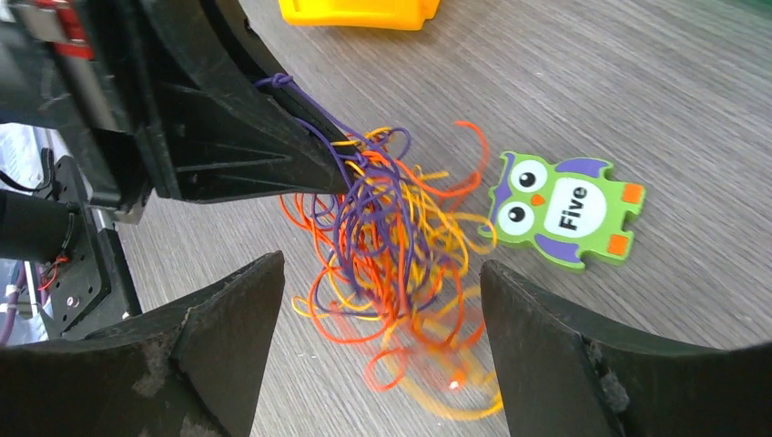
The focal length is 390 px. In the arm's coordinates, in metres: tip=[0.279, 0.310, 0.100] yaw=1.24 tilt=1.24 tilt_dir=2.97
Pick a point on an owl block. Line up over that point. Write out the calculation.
Owl block: pixel (561, 209)
Spot straight below the gripper: (446, 293)
Offset right in the picture ~ 0.065 m
Offset up in the picture ~ 0.034 m
Picture right, in the arm's axes = (cos(yaw), sin(yaw)) = (cos(1.24), sin(1.24)) = (0.325, 0.946)
Picture up, in the arm's axes = (-sin(yaw), cos(yaw)) = (-0.946, 0.325)
Move = offset right * picture right + offset up * picture up = 0.065 * (0.325, 0.946) + 0.034 * (-0.946, 0.325) = (-0.011, 0.073) m
Target = tip + move = (0.279, 0.310) + (-0.011, 0.073) = (0.268, 0.383) m
Distance to move = sqrt((-0.011)**2 + 0.073**2) = 0.074 m
Lined up before the move (within 0.02 m)? 0.074 >= 0.02, so no
